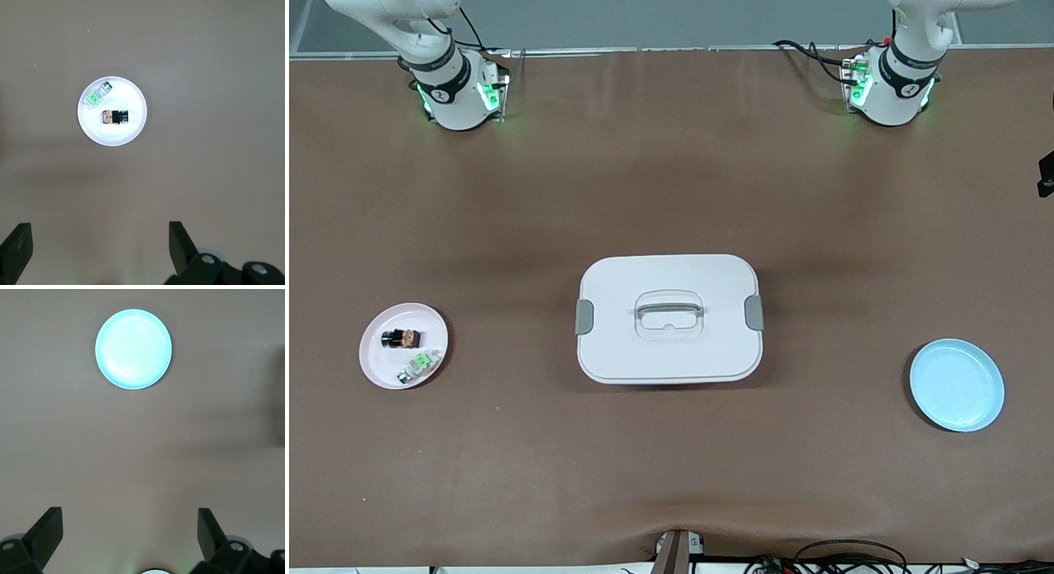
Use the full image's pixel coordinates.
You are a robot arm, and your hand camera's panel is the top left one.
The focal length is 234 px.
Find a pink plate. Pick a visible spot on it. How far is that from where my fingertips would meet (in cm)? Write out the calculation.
Where the fingertips would meet: at (100, 226), depth ≈ 16.4 cm
Pink plate: at (120, 136), depth ≈ 64.3 cm
Ahead = object depth - fingertip depth = 64.3 - 16.4 = 47.9 cm
Right of the fingertips ≈ 2.3 cm
Down from the fingertips ≈ -7.5 cm
Distance = sqrt(ahead^2 + right^2 + down^2) = sqrt(47.9^2 + 2.3^2 + (-7.5)^2) = 48.5 cm
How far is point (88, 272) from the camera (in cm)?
71.4
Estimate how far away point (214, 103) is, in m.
0.63
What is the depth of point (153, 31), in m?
0.60
